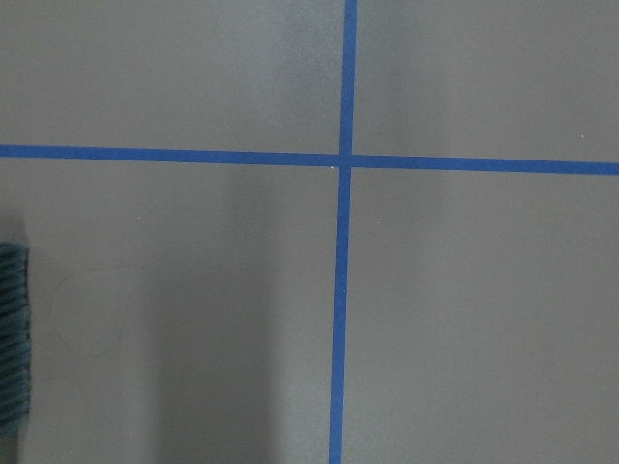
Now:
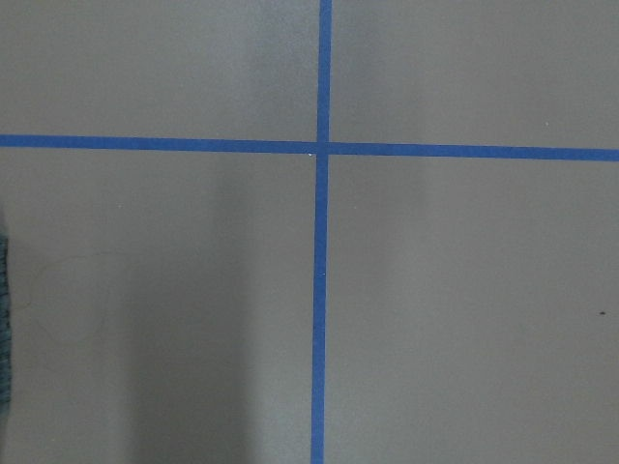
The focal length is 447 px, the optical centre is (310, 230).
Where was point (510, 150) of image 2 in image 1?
[540, 164]
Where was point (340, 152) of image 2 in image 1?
[364, 165]
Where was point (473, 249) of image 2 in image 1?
[499, 267]
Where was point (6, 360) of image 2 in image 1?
[25, 371]
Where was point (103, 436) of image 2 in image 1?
[122, 449]
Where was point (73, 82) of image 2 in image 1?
[93, 92]
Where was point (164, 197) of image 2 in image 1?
[184, 210]
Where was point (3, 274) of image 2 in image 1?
[23, 285]
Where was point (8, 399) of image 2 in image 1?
[27, 410]
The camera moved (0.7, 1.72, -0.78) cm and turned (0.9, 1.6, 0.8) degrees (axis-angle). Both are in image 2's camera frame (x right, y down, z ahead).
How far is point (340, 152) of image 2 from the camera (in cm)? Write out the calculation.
Match in image 1: (364, 165)
Lens distortion: small
Corrected for the turn = (364, 165) rotated by (-0.9, -1.6, -0.8) degrees = (350, 172)
Shift in y = 172 - 152 = 20 px
Pixels from centre = 172 - 230 = -58 px
Depth = (focal length * move down - pixels from centre * move ahead) / shift = (447 * 1.72 - (-58) * (-0.78)) / 20 = (768.84 - 45.24) / 20 = 723.6 / 20 = 36.2 cm
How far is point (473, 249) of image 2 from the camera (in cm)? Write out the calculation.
Match in image 1: (499, 267)
Lens distortion: small
Corrected for the turn = (499, 267) rotated by (-0.9, -1.6, -0.8) degrees = (485, 271)
Shift in y = 271 - 249 = 22 px
Pixels from centre = 271 - 230 = 41 px
Depth = (focal length * move down - pixels from centre * move ahead) / shift = (447 * 1.72 - 41 * (-0.78)) / 22 = (768.84 - (-31.98)) / 22 = 800.82 / 22 = 36.4 cm
